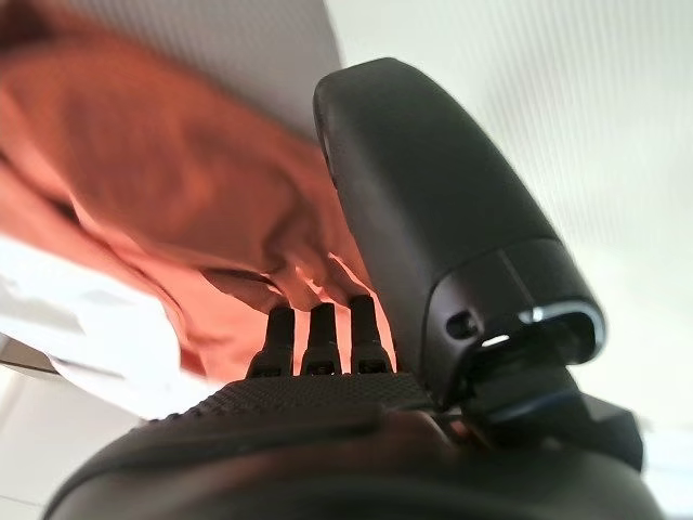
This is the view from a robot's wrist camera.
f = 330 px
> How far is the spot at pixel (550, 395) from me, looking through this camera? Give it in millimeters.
The spot at pixel (550, 395) sits about 44 mm away.
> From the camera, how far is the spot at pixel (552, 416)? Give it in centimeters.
4.4 cm.
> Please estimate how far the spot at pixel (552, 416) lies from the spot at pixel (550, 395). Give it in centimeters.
It's about 0.3 cm.
